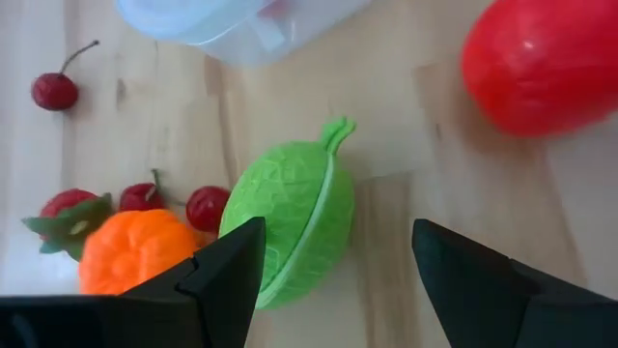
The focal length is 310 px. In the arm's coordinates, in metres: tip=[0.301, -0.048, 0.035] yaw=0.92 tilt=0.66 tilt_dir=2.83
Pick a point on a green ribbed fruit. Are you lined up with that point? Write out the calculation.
Green ribbed fruit: pixel (294, 224)
Spot straight below the gripper: (343, 233)
Gap right in the picture: about -0.014 m
Gap up in the picture: about 0.002 m
Picture right, in the arm's axes = (cos(yaw), sin(yaw)) = (cos(0.92), sin(0.92)) = (0.606, 0.796)
Picture up, in the arm's axes = (-sin(yaw), cos(yaw)) = (-0.796, 0.606)
Move = gap right * picture right + gap up * picture up = -0.014 * (0.606, 0.796) + 0.002 * (-0.796, 0.606) = (-0.010, -0.010) m
Goal = tip + move = (0.301, -0.048) + (-0.010, -0.010) = (0.291, -0.058) m
Length of the move = sqrt((-0.010)^2 + (-0.010)^2) = 0.014 m
Lined up (within 0.02 m)? 0.014 < 0.02, so yes
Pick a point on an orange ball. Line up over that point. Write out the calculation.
Orange ball: pixel (136, 250)
Spot straight below the gripper: (343, 233)
Gap right in the picture: about -0.086 m
Gap up in the picture: about -0.005 m
Picture right, in the arm's axes = (cos(yaw), sin(yaw)) = (cos(0.92), sin(0.92)) = (0.606, 0.796)
Picture up, in the arm's axes = (-sin(yaw), cos(yaw)) = (-0.796, 0.606)
Move = gap right * picture right + gap up * picture up = -0.086 * (0.606, 0.796) + (-0.005) * (-0.796, 0.606) = (-0.048, -0.071) m
Goal = tip + move = (0.301, -0.048) + (-0.048, -0.071) = (0.253, -0.119) m
Length of the move = sqrt((-0.048)^2 + (-0.071)^2) = 0.086 m
Lined up before the move (within 0.02 m)? 0.086 >= 0.02, so no
